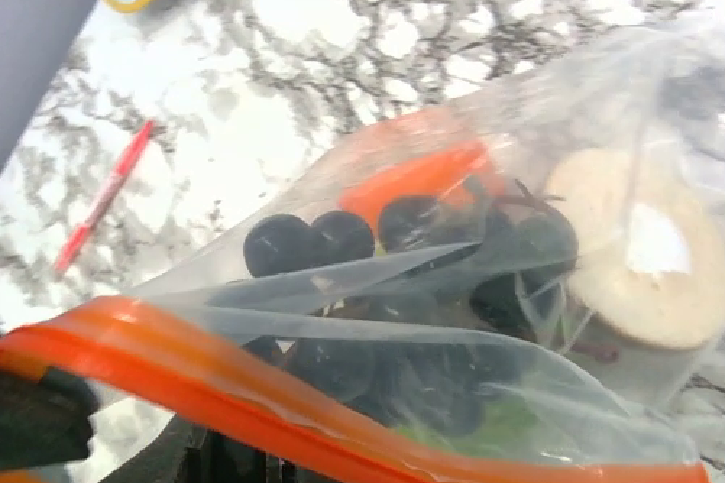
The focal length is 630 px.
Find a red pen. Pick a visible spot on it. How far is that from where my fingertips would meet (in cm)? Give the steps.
Where the fingertips would meet: at (247, 401), depth ≈ 14.9 cm
Red pen: at (107, 190), depth ≈ 47.3 cm
Ahead = object depth - fingertip depth = 47.3 - 14.9 = 32.4 cm
Right of the fingertips ≈ -12.1 cm
Down from the fingertips ≈ -11.9 cm
Total distance = √(ahead² + right² + down²) = √(32.4² + (-12.1)² + (-11.9)²) = 36.6 cm
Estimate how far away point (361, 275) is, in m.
0.142
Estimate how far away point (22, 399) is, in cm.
10.3
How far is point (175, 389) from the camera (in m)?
0.088
